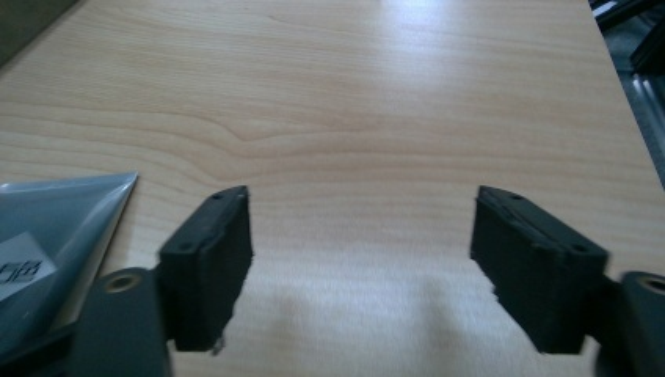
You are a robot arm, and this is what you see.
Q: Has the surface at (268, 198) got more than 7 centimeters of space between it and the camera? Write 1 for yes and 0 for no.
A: 1
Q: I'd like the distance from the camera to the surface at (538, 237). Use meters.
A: 0.071 meters
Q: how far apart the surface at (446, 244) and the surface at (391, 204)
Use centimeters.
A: 2.8 centimeters
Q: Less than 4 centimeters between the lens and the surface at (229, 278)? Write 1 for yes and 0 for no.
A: 0
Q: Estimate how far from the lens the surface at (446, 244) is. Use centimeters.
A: 13.9 centimeters
